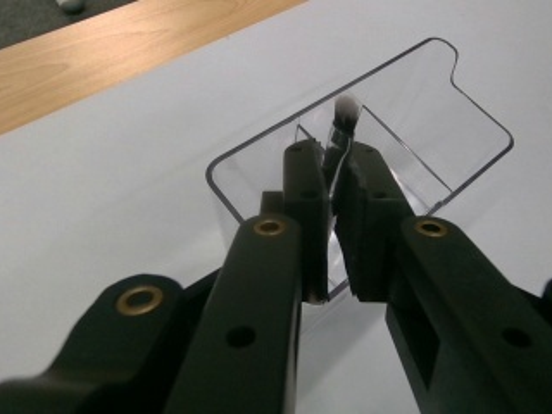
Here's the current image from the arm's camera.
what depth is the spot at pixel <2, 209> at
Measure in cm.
Around 23.0 cm
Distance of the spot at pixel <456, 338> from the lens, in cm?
Around 5.5 cm
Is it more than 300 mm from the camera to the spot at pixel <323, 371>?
No
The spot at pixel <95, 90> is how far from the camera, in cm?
Around 29.9 cm
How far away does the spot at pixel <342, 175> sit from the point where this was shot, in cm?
Around 10.6 cm
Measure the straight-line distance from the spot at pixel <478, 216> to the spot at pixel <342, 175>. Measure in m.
Around 0.181 m
